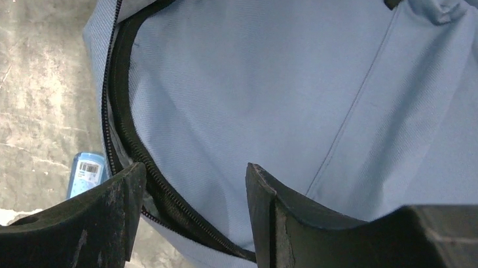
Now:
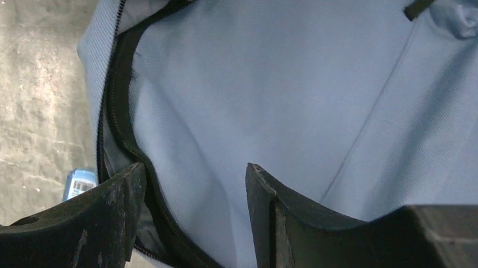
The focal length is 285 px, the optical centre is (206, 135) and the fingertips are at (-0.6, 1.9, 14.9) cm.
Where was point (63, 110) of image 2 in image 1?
[69, 98]
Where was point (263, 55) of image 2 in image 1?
[253, 43]
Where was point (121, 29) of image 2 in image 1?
[121, 17]
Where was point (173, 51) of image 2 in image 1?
[169, 42]
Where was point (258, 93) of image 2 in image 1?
[250, 78]
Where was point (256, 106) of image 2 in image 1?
[248, 90]
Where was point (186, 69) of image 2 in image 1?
[181, 57]
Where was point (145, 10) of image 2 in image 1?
[144, 0]
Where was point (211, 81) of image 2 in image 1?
[205, 67]
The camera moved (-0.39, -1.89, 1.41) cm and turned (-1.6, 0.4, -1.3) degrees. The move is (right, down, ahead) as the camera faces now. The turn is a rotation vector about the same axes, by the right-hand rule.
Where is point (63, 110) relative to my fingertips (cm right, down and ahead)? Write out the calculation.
In image 1: (69, 98)
Lens distortion: small
Corrected for the turn = (69, 98) rotated by (1.6, -0.4, 1.3) degrees = (67, 87)
Disparity in y = 87 - 110 = -23 px
Pixels from centre = 87 - 135 = -48 px
Depth = (focal length * move down - pixels from centre * move ahead) / disparity = (285 * (-1.89) - (-48) * 1.41) / (-23) = (-538.65 - (-67.68)) / (-23) = -470.97 / (-23) = 20.5 cm
Right of the camera = (x - centre x) * depth / focal length = (63 - 206) * 20.5 / 285 = -10.3 cm
Down from the camera = (y - centre y) * depth / focal length = (110 - 135) * 20.5 / 285 = -1.8 cm
Offset = (right, down, depth) - fingertips = (-10.3, -1.8, 20.5) - (-0.6, 1.9, 14.9) = (-9.7, -3.7, 5.6) cm
Would the fingertips close on that exact spot? no
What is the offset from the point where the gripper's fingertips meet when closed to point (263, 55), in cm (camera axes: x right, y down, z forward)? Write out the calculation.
In image 1: (253, 43)
Lens distortion: small
Corrected for the turn = (253, 43) rotated by (1.6, -0.4, 1.3) degrees = (254, 35)
Disparity in y = 35 - 55 = -20 px
Pixels from centre = 35 - 135 = -100 px
Depth = (focal length * move down - pixels from centre * move ahead) / disparity = (285 * (-1.89) - (-100) * 1.41) / (-20) = (-538.65 - (-141)) / (-20) = -397.65 / (-20) = 19.9 cm
Right of the camera = (x - centre x) * depth / focal length = (263 - 206) * 19.9 / 285 = 4.0 cm
Down from the camera = (y - centre y) * depth / focal length = (55 - 135) * 19.9 / 285 = -5.6 cm
Offset = (right, down, depth) - fingertips = (4.0, -5.6, 19.9) - (-0.6, 1.9, 14.9) = (4.6, -7.5, 5.0) cm
Would the fingertips close on that exact spot? no
